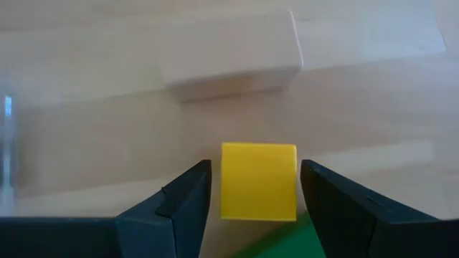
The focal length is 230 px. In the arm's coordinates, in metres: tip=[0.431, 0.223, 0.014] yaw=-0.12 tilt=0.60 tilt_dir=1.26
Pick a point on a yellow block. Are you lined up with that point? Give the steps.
Yellow block: pixel (258, 180)
Going straight down, the gripper lands at: (253, 171)
Offset right in the picture ≈ -0.002 m
Offset up in the picture ≈ -0.004 m
Picture right, in the arm's axes = (cos(yaw), sin(yaw)) = (cos(-0.12), sin(-0.12)) = (0.993, -0.120)
Picture up, in the arm's axes = (-sin(yaw), cos(yaw)) = (0.120, 0.993)
Move = offset right × picture right + offset up × picture up = -0.002 × (0.993, -0.120) + (-0.004) × (0.120, 0.993) = (-0.002, -0.004) m
Target = tip + move = (0.431, 0.223) + (-0.002, -0.004) = (0.429, 0.219) m
Length of the move = √((-0.002)² + (-0.004)²) = 0.004 m
Lined up (within 0.02 m)? 0.004 < 0.02, so yes
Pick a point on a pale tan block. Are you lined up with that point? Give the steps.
Pale tan block: pixel (229, 61)
Going straight down, the gripper lands at: (253, 171)
Offset right in the picture ≈ -0.014 m
Offset up in the picture ≈ 0.047 m
Picture right, in the arm's axes = (cos(yaw), sin(yaw)) = (cos(-0.12), sin(-0.12)) = (0.993, -0.120)
Picture up, in the arm's axes = (-sin(yaw), cos(yaw)) = (0.120, 0.993)
Move = offset right × picture right + offset up × picture up = -0.014 × (0.993, -0.120) + 0.047 × (0.120, 0.993) = (-0.008, 0.048) m
Target = tip + move = (0.431, 0.223) + (-0.008, 0.048) = (0.423, 0.271) m
Length of the move = √((-0.008)² + 0.048²) = 0.049 m
Lined up (within 0.02 m)? 0.049 ≥ 0.02, so no
